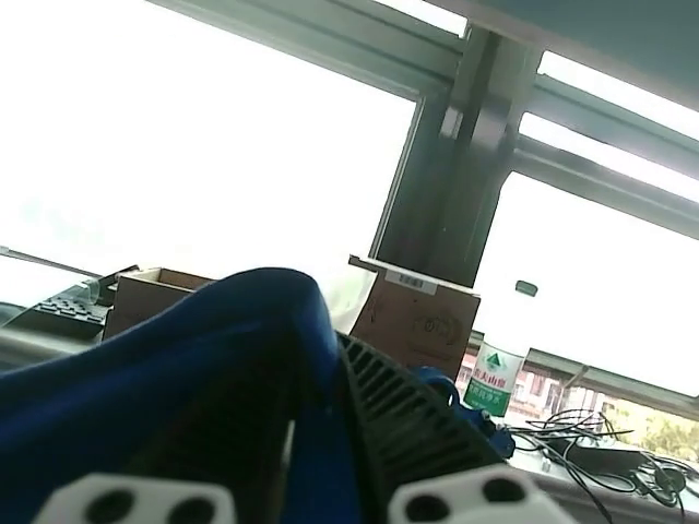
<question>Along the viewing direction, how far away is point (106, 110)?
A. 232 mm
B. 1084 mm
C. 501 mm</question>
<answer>B</answer>
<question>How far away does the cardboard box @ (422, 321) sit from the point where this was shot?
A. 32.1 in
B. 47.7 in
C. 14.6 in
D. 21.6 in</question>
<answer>A</answer>
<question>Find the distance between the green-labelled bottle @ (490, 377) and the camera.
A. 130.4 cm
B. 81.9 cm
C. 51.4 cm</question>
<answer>B</answer>
